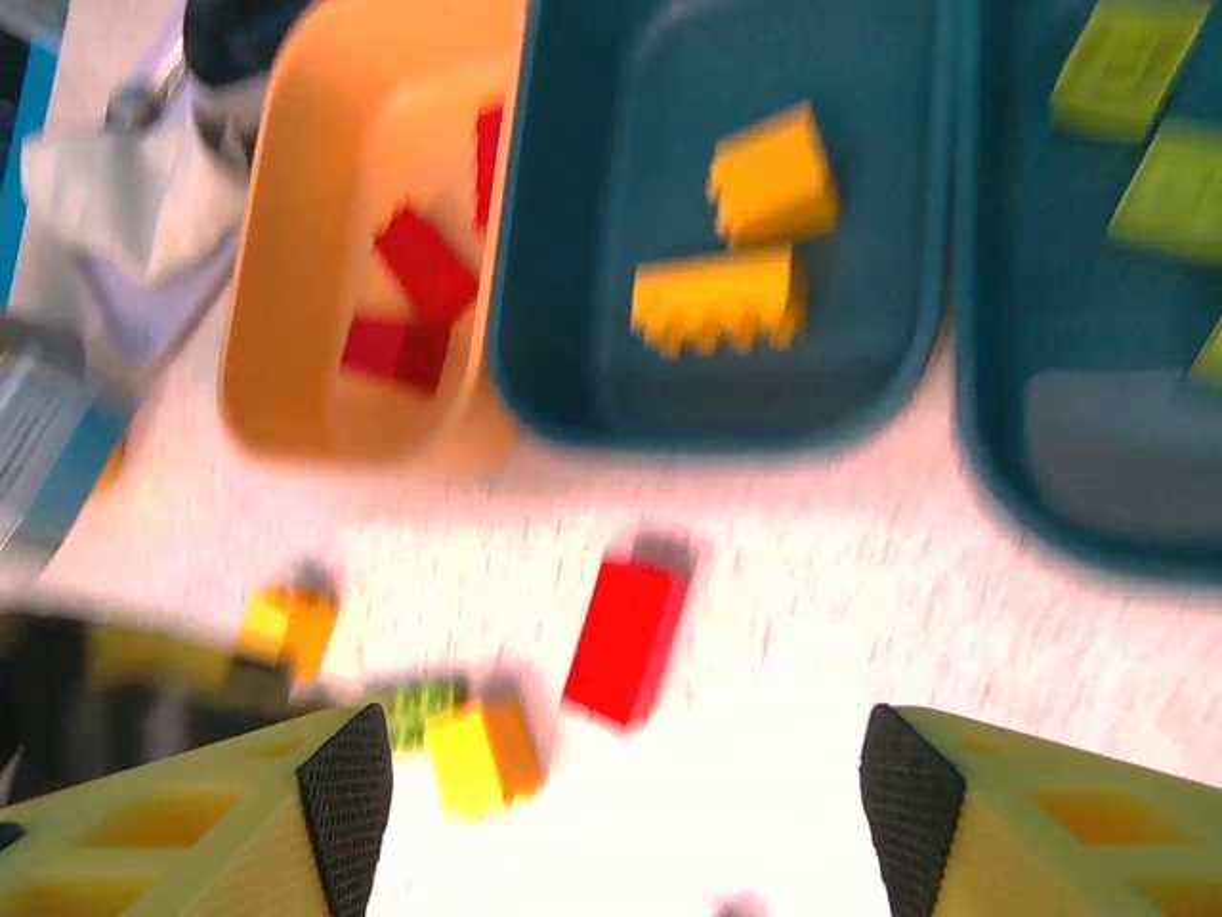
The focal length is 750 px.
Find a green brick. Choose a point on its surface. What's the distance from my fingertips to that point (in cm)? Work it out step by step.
Where the fingertips would meet: at (624, 744), depth ≈ 9.3 cm
Green brick: at (1135, 42), depth ≈ 24.4 cm
Ahead = object depth - fingertip depth = 24.4 - 9.3 = 15.1 cm
Right of the fingertips ≈ 17.1 cm
Down from the fingertips ≈ -17.4 cm
Total distance = √(ahead² + right² + down²) = √(15.1² + 17.1² + (-17.4)²) = 28.7 cm
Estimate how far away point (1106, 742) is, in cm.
23.6
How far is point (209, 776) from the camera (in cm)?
7.1
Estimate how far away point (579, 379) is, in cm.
33.1
